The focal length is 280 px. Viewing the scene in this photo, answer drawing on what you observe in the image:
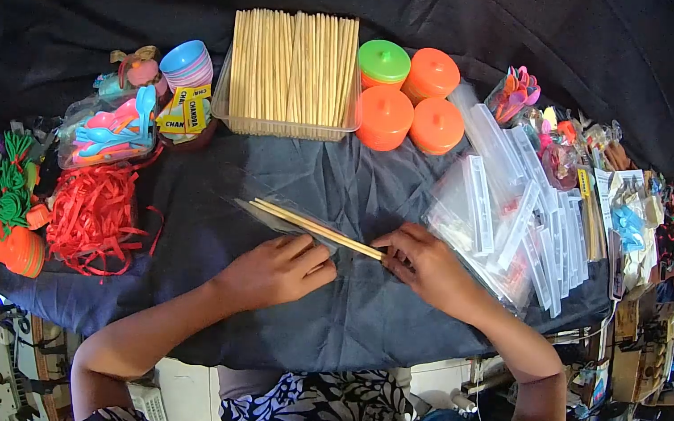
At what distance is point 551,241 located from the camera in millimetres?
371

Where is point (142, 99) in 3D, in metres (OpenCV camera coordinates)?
(-0.287, -0.170, 0.312)

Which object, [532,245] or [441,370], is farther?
[441,370]

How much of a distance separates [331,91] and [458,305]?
317 millimetres

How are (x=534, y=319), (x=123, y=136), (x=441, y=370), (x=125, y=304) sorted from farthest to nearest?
(x=441, y=370) > (x=534, y=319) > (x=123, y=136) > (x=125, y=304)

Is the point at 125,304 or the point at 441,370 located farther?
the point at 441,370

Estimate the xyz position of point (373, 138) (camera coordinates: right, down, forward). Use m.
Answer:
(0.051, -0.101, 0.374)

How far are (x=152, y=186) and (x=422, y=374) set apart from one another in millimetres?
1145

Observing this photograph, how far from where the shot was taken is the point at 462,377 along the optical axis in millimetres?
984

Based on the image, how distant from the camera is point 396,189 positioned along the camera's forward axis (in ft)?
1.259

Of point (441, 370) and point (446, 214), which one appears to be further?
point (441, 370)

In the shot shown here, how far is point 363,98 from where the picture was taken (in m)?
0.356

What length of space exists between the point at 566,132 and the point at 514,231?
0.347 metres

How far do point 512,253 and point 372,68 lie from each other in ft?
1.132

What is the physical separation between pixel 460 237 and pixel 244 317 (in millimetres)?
309

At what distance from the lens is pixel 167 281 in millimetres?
303

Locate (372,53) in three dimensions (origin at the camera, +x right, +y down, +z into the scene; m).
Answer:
(0.055, -0.227, 0.352)

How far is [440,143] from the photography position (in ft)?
1.269

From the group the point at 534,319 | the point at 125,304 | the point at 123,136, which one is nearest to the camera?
the point at 125,304

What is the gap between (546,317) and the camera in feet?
1.138

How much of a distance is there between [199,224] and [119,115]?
0.225 meters

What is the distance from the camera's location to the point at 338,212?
1.184ft

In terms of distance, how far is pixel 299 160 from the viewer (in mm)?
375
